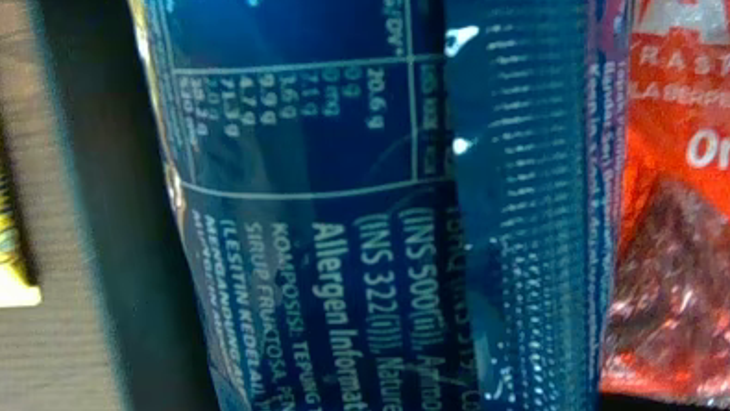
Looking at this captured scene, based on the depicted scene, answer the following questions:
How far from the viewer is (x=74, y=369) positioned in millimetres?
224

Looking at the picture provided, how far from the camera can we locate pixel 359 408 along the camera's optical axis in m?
0.063

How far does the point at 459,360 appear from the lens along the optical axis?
0.062 meters

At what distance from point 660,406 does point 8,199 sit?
0.222 metres

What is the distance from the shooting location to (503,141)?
54 mm

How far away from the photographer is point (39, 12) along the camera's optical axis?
182 mm

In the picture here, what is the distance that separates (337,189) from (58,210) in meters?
0.174

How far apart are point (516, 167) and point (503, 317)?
0.047 ft

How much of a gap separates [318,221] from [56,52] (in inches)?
6.26

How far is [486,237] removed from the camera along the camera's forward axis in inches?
2.19

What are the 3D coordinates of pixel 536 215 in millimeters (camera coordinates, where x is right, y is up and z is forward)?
(16, -1, 55)

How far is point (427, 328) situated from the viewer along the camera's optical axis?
0.062 metres

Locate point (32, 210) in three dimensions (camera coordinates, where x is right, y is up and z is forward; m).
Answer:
(-0.109, -0.002, 0.204)

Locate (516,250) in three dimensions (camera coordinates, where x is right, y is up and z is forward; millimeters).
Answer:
(14, -4, 56)

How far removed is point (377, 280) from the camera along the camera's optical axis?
0.061 m

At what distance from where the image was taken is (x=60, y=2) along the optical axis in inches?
7.08
